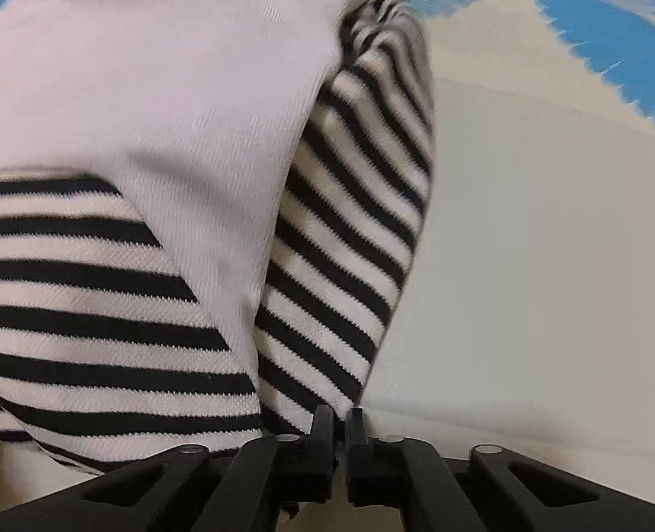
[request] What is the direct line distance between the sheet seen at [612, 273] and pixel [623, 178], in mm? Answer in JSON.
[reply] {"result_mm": 60}
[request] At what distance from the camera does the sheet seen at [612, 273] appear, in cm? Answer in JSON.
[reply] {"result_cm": 17.9}
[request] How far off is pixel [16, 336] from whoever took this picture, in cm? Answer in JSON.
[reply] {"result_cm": 11.6}
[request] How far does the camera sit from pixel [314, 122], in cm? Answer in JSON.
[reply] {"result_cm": 15.1}
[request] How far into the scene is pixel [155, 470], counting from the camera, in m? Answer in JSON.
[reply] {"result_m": 0.079}
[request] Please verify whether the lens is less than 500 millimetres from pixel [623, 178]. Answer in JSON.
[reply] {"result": true}
